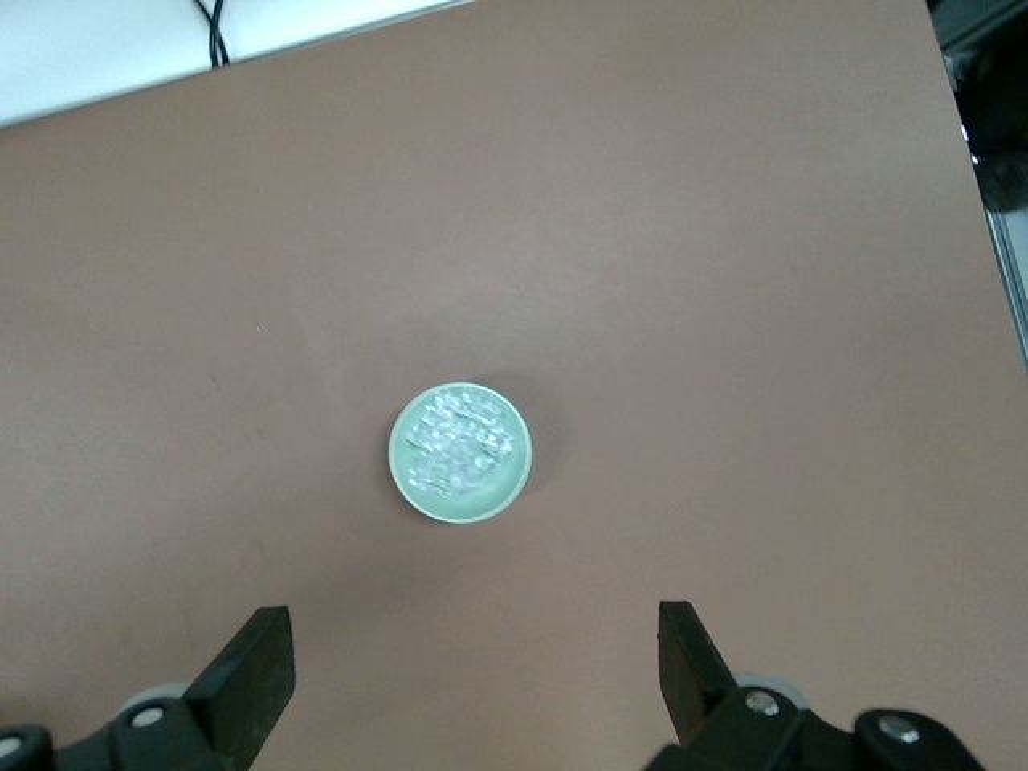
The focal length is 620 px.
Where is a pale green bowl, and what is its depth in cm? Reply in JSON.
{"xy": [400, 466], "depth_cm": 59.7}
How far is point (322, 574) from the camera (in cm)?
63.2
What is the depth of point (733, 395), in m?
0.68
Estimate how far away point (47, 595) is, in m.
0.60
